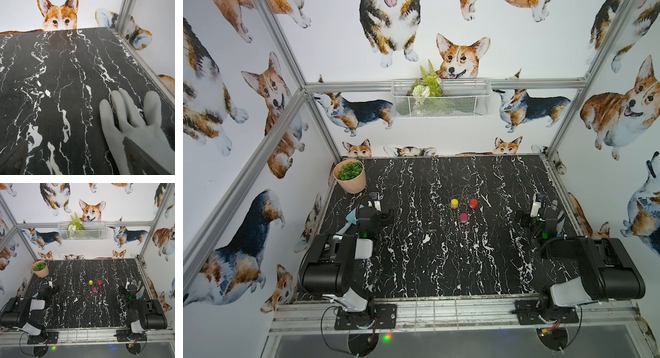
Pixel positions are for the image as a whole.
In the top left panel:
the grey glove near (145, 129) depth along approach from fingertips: 4.1 cm
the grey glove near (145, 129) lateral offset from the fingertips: right by 9.9 cm
